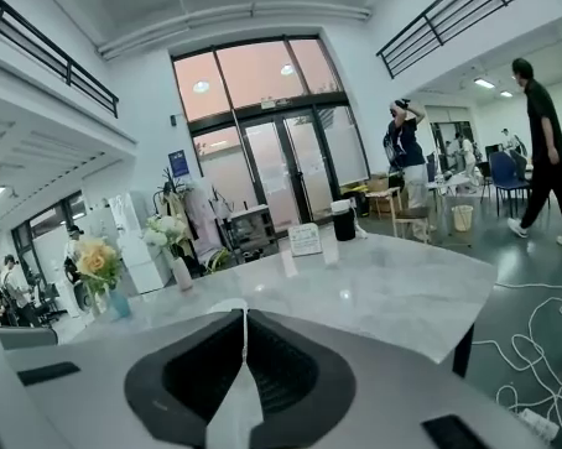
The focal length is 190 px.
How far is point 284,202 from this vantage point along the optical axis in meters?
3.733

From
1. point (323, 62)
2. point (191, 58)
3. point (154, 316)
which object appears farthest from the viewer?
point (323, 62)

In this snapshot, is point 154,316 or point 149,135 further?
point 149,135

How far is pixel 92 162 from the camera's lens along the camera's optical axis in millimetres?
2282

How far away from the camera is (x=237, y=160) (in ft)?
11.227

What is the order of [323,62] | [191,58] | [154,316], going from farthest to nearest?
[323,62]
[191,58]
[154,316]

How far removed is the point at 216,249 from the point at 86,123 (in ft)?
8.819

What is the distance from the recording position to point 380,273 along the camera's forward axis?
18.46 inches

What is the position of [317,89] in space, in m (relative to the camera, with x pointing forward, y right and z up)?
(3.693, 0.923, 3.006)

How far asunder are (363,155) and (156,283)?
16.185 ft

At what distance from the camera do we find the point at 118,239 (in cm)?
224.5

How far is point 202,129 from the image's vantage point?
3127 millimetres

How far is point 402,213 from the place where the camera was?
6.540 ft

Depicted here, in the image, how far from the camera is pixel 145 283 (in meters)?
2.453

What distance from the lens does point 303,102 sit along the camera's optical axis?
3560mm

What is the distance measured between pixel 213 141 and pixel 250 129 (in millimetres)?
780

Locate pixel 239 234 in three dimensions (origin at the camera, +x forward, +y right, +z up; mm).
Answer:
(3442, -773, -191)

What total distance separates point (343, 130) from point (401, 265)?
168.12 inches

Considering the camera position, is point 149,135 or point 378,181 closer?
point 149,135

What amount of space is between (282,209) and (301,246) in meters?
3.040

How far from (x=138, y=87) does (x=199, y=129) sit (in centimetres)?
161.2

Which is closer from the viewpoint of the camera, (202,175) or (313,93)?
(202,175)

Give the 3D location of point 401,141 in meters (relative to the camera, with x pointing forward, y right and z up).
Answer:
(1.939, 1.428, 0.933)
